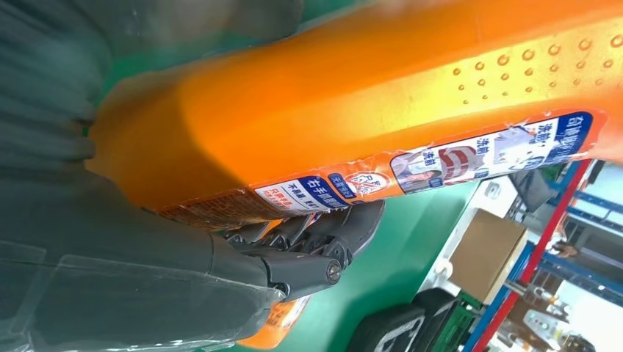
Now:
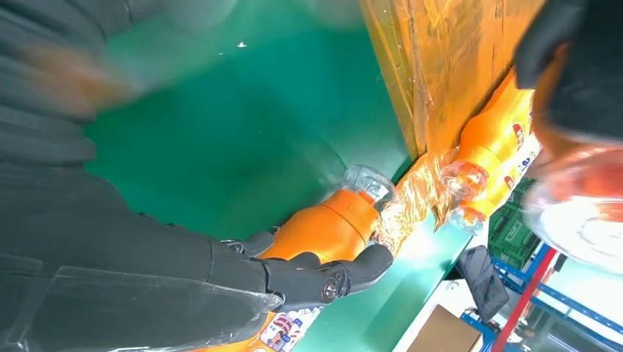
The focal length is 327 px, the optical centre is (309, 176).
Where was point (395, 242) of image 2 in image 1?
hidden
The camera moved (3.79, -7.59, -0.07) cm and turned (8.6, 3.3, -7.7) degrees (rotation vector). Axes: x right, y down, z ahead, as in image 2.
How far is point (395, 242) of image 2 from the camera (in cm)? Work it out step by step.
In image 1: hidden, so can't triangulate
Estimated depth: about 49.2 cm
